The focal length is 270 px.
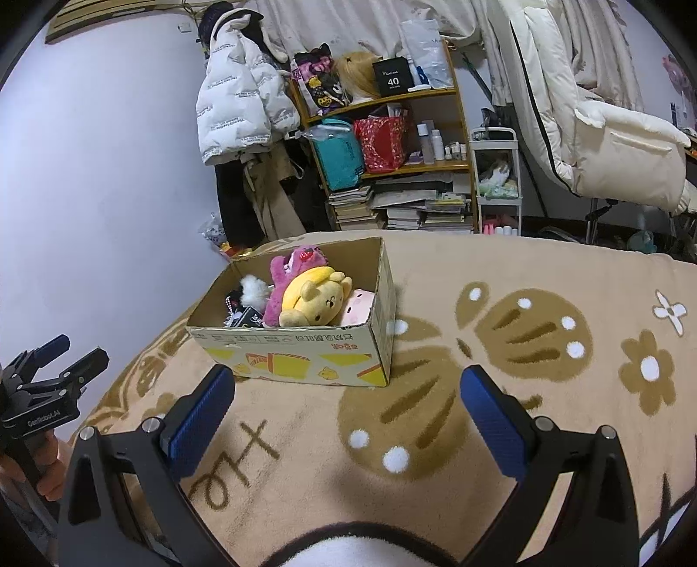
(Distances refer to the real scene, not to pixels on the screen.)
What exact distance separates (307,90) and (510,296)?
1114mm

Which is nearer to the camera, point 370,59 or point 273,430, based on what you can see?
point 273,430

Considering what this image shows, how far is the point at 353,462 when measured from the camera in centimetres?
22.9

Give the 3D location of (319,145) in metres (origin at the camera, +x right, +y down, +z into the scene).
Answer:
(-0.120, -0.619, 1.034)

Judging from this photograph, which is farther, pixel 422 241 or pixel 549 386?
pixel 422 241

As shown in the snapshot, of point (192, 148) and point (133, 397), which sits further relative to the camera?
point (192, 148)

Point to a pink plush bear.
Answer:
(283, 279)

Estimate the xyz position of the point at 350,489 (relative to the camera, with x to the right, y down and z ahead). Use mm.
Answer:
(3, 191, 206)

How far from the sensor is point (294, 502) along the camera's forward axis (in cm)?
20.2

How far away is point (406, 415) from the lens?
0.840ft

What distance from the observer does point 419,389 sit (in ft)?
0.90

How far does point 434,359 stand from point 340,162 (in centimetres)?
100.4

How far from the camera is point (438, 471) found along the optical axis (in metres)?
0.20

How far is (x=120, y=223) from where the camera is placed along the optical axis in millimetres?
890

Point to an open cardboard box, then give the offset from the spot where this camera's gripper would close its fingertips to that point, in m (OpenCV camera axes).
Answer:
(304, 349), offset (-0.044, 0.023, 0.135)

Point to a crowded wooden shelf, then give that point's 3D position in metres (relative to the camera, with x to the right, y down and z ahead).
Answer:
(392, 130), at (0.184, -0.652, 0.959)

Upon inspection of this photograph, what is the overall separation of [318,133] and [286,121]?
148 millimetres

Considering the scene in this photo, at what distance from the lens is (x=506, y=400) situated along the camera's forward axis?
0.07 metres

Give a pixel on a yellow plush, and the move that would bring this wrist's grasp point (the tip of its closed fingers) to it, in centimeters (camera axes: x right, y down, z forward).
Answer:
(314, 300), offset (-3.4, -2.5, 14.0)

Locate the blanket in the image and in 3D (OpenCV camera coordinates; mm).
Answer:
[544,284], at (299, -8, 329)

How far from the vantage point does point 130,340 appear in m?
0.98

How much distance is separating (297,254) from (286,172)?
3.461 feet

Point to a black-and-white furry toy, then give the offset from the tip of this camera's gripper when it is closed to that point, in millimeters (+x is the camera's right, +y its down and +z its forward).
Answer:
(252,292), offset (-134, -32, 232)
